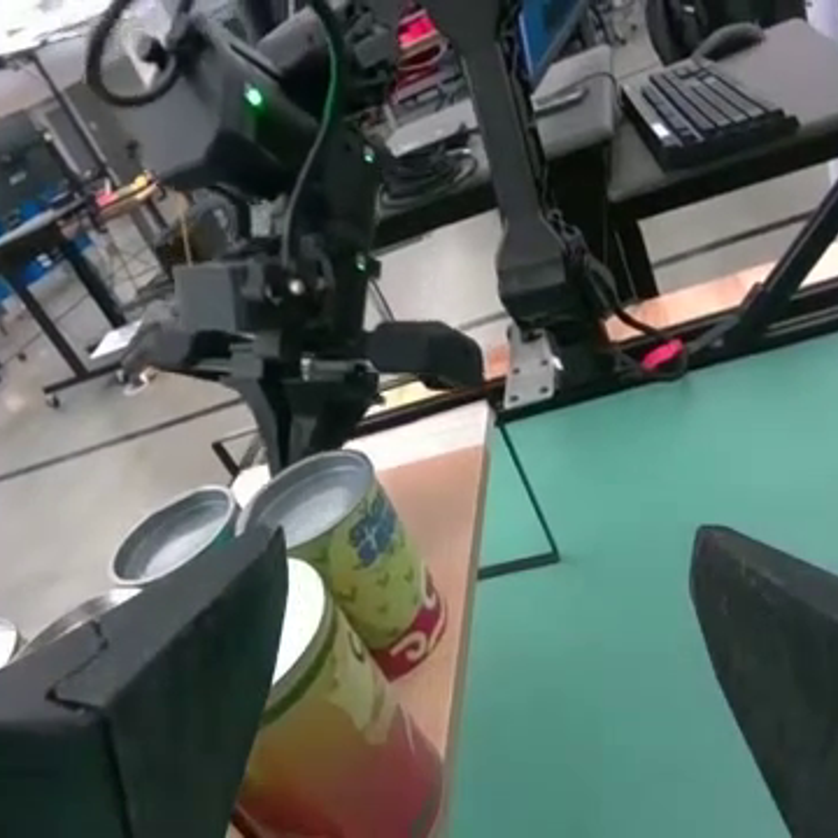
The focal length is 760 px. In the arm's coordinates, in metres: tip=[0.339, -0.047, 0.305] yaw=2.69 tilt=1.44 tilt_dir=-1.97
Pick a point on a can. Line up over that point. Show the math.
Can: pixel (327, 501)
Spot straight below the gripper: below the image
Offset right in the image ≈ -0.090 m
Offset up in the image ≈ 0.186 m
Image right, in the arm's axes = (cos(yaw), sin(yaw)) = (cos(2.69), sin(2.69)) = (-0.900, 0.436)
Image up, in the arm's axes = (-sin(yaw), cos(yaw)) = (-0.436, -0.900)
Move = offset right × image right + offset up × image up = -0.090 × (-0.900, 0.436) + 0.186 × (-0.436, -0.900) = (0.000, -0.207) m
Target = tip + move = (0.339, -0.047) + (0.000, -0.207) = (0.339, -0.254) m
Distance to move = √(0.000² + (-0.207)²) = 0.207 m
Lined up before the move (within 0.02 m)? 0.207 ≥ 0.02, so no
